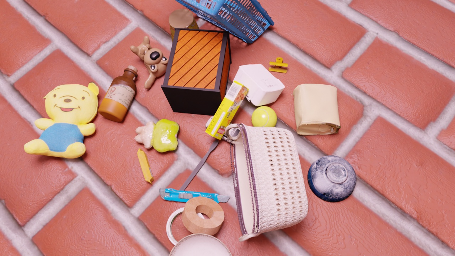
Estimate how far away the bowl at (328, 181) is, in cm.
76.9
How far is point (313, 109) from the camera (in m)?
0.786
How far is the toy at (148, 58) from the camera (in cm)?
91.2
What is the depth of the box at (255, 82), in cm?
86.1
